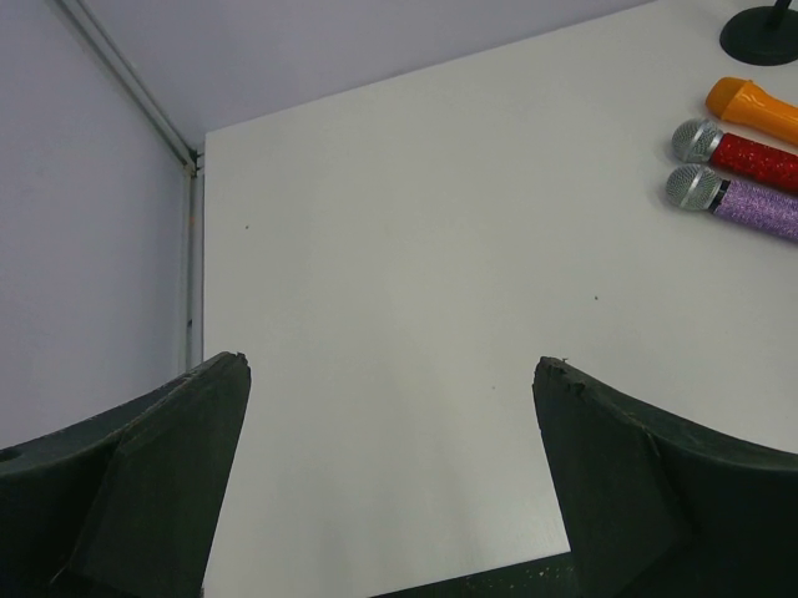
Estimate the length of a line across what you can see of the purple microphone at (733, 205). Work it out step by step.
Physical size ≈ 4.1 cm
Opposite edges: (730, 219), (740, 182)
Apparent size = √((740 - 730)² + (219 - 182)²) = 38 px
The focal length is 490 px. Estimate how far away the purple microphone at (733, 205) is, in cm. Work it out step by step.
Depth = focal length × physical size / apparent size = 490 × 4.1 / 38 = 52.9 cm
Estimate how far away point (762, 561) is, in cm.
6.0
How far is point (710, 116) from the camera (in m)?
0.63
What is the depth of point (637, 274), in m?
0.55
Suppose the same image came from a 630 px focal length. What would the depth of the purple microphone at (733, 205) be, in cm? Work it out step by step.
Depth = focal length × physical size / apparent size = 630 × 4.1 / 38 = 68.0 cm
